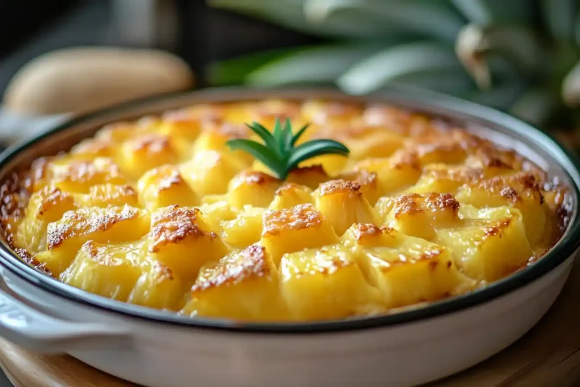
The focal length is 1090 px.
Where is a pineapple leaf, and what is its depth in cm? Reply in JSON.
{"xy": [310, 64], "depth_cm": 76.5}
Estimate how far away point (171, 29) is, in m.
1.054
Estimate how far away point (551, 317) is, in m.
0.423
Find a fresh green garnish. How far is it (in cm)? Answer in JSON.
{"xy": [285, 147], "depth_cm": 47.0}
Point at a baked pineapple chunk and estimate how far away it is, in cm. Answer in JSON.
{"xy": [405, 266], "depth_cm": 38.4}
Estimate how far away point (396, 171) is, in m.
0.461
